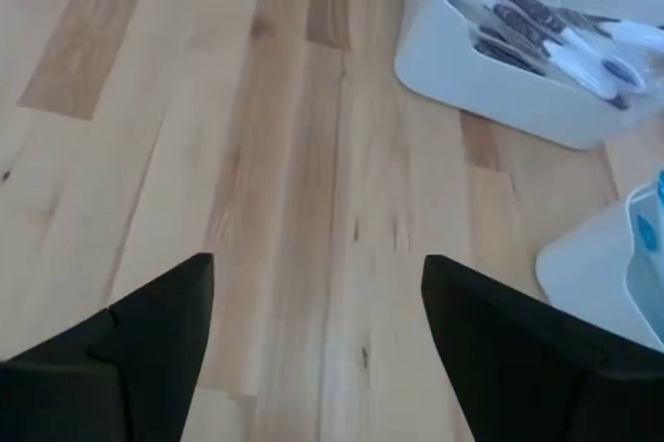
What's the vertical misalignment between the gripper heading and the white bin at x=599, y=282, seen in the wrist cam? Down: 8.8 cm
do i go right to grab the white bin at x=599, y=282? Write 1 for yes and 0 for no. 1
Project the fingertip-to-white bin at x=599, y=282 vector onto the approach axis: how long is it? About 13.8 cm
